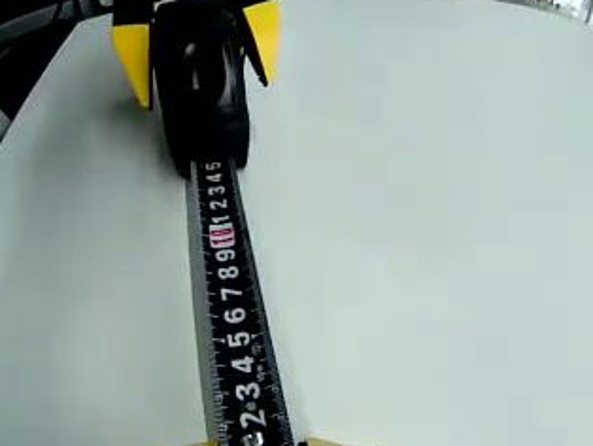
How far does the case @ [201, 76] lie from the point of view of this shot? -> about 7.3 in
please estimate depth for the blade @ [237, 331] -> about 5.5 in
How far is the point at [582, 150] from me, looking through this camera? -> about 10.3 in
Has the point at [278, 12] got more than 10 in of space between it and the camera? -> no
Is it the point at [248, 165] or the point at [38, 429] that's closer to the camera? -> the point at [38, 429]
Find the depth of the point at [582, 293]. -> about 6.6 in
